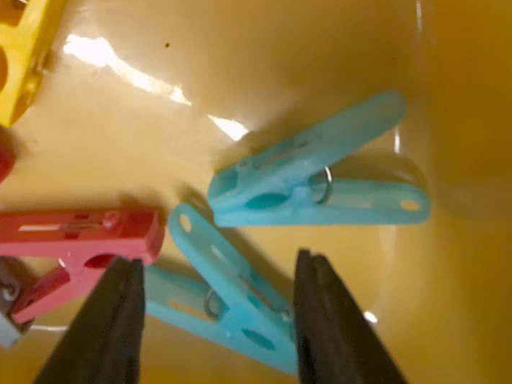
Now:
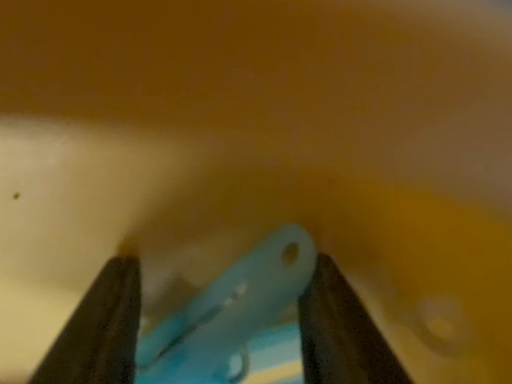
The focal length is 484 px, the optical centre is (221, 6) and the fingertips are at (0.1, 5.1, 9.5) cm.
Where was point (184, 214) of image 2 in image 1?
[290, 65]
